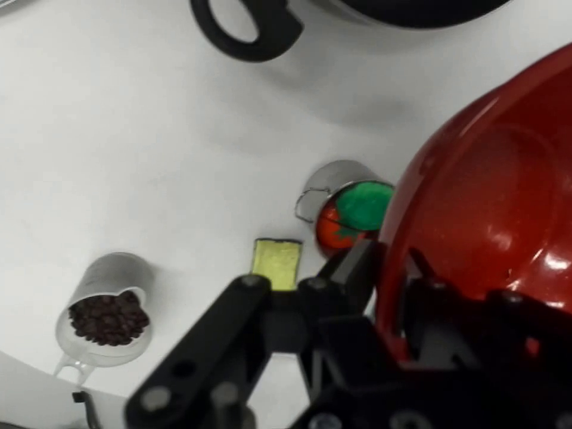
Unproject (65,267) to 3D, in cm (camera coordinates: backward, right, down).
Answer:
(-45.1, -22.5, 5.4)

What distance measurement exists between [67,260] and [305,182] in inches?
10.06

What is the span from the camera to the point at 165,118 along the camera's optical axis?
1.323 ft

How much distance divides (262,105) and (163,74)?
9.1 cm

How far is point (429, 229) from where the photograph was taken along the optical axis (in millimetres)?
199

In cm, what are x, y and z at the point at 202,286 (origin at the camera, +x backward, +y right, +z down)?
(-48.5, -9.3, 8.0)

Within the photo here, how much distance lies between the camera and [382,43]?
406 millimetres

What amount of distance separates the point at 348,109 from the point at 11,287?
1.267 ft

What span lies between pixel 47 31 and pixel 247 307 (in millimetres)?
351

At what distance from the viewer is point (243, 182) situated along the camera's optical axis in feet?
1.45

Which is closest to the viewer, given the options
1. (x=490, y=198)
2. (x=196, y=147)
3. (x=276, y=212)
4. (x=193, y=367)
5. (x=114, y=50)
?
(x=193, y=367)

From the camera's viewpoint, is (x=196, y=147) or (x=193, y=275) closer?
(x=196, y=147)

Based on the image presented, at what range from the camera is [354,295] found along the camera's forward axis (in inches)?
4.87

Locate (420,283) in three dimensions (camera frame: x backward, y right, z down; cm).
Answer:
(-13.5, 4.2, 2.2)

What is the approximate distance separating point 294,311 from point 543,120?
14.5cm

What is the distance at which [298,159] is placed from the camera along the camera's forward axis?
0.44 m

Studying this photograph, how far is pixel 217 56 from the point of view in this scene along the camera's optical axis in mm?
388

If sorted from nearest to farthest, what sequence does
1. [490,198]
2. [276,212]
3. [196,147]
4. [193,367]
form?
[193,367] → [490,198] → [196,147] → [276,212]

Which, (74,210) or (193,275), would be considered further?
(193,275)

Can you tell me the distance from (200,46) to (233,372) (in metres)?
0.35

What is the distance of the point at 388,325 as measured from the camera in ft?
0.33

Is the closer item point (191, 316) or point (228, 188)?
point (228, 188)

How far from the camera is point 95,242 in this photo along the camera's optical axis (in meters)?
0.45
